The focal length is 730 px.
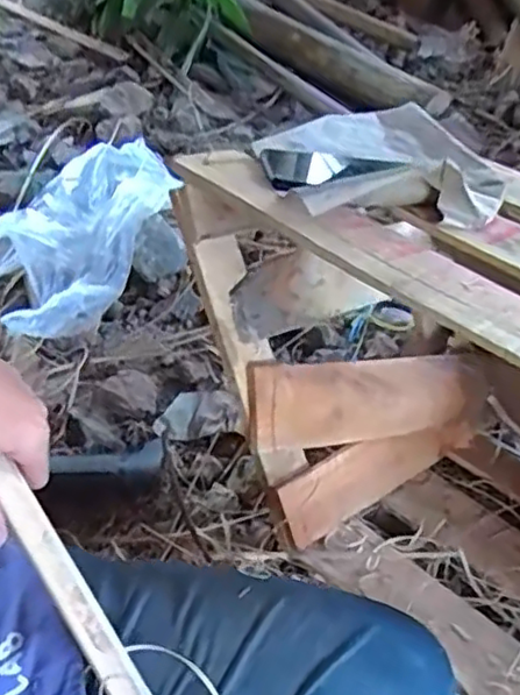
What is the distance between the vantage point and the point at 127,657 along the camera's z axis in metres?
0.429

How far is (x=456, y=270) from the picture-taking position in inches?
21.81

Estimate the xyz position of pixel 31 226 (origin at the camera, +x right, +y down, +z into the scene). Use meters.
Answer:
(-0.317, -0.166, 1.051)

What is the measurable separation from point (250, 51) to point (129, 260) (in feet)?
2.246

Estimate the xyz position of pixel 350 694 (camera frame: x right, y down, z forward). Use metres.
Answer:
(0.056, 0.215, 0.437)

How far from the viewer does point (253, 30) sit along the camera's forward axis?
1593 mm

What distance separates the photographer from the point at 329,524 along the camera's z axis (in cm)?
71.7

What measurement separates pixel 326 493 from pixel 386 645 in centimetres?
25.6

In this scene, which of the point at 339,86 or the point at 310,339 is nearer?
the point at 310,339

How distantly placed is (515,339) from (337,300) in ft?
0.887

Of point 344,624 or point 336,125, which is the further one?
point 336,125

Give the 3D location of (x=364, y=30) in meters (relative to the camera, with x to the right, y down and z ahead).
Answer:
(0.215, -0.642, 1.574)

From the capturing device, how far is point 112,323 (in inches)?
38.68

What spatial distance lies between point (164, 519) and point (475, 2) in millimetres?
1478

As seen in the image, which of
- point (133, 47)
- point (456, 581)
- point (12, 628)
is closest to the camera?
point (12, 628)

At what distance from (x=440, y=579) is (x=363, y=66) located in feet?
3.411

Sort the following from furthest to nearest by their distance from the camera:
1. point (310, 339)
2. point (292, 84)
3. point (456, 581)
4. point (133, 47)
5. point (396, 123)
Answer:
point (133, 47) > point (292, 84) > point (310, 339) > point (396, 123) > point (456, 581)

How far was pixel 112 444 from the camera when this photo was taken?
83.8 cm

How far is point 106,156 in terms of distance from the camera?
1087 mm

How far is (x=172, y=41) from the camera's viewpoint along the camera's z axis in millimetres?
1538

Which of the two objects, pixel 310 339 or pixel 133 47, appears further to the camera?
pixel 133 47

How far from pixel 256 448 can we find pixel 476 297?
251 millimetres

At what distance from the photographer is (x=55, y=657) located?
424mm
